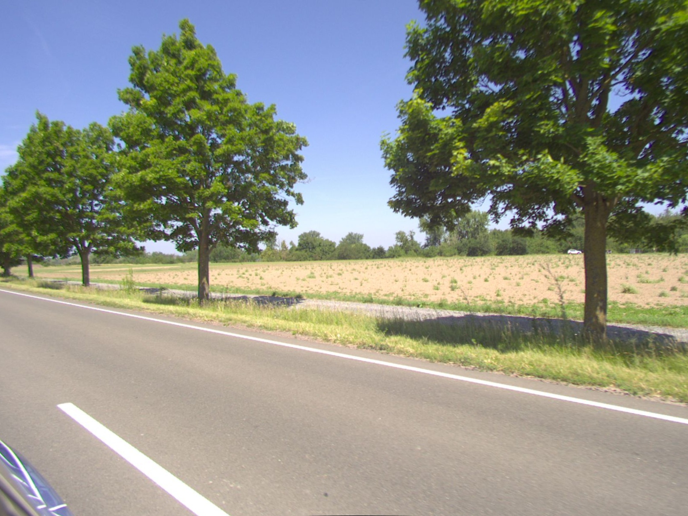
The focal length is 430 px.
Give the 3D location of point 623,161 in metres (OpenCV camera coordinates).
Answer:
(3.55, -1.19, 5.28)

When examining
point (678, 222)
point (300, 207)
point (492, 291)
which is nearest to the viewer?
point (678, 222)

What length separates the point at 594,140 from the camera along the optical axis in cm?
537

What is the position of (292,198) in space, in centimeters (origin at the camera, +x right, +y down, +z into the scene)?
(-229, -258, 1933)

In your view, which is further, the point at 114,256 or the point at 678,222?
the point at 114,256

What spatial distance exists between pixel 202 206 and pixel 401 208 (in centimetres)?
1153

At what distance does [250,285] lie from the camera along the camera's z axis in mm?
39446

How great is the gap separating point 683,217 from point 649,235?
3.85ft

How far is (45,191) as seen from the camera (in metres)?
25.2

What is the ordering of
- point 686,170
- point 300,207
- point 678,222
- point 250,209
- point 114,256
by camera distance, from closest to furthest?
point 686,170, point 678,222, point 250,209, point 300,207, point 114,256

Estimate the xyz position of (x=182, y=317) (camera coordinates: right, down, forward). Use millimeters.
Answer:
(-4541, 1642, 12374)

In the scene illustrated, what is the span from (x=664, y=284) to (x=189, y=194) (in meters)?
29.3

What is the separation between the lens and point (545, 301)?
65.3 ft

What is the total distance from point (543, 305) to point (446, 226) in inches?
481

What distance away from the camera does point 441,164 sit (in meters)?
6.91

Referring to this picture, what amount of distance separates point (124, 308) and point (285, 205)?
25.9 ft

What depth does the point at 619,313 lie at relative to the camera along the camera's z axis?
15.5 metres

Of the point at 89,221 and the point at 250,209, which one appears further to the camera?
the point at 89,221

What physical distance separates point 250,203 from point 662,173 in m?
15.5

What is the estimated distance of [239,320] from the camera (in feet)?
36.7

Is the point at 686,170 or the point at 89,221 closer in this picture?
the point at 686,170

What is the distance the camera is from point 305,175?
66.1 feet

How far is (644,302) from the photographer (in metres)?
18.7
